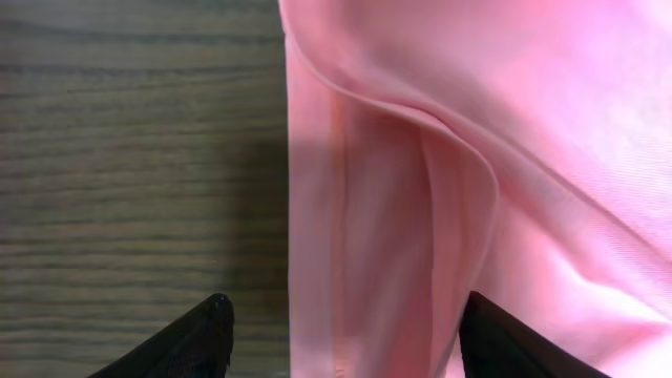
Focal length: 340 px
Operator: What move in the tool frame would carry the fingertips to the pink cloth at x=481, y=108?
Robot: right by 0.049 m, up by 0.046 m, forward by 0.044 m
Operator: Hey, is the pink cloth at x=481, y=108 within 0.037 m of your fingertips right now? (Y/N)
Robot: N
